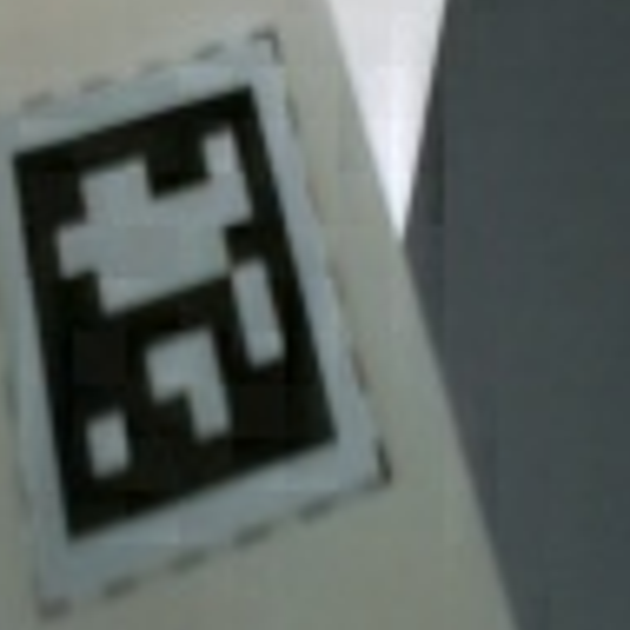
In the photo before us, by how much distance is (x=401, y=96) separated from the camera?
0.492ft

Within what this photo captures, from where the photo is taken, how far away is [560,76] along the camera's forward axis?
0.651 ft

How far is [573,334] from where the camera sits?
21.9 centimetres

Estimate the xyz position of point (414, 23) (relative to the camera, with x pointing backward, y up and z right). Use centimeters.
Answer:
(-14.7, 2.2, 1.3)

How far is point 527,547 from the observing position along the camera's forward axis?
0.232 metres

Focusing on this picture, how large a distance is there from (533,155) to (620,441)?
0.050m

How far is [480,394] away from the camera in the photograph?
215mm

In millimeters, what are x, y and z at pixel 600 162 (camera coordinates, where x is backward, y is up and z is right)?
(-208, 16, 53)

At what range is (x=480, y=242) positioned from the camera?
0.204 m

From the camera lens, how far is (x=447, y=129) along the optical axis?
193 millimetres

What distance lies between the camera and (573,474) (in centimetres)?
23.1

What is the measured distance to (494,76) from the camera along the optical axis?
19.3cm

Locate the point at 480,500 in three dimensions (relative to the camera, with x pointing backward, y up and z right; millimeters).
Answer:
(-223, -22, 34)
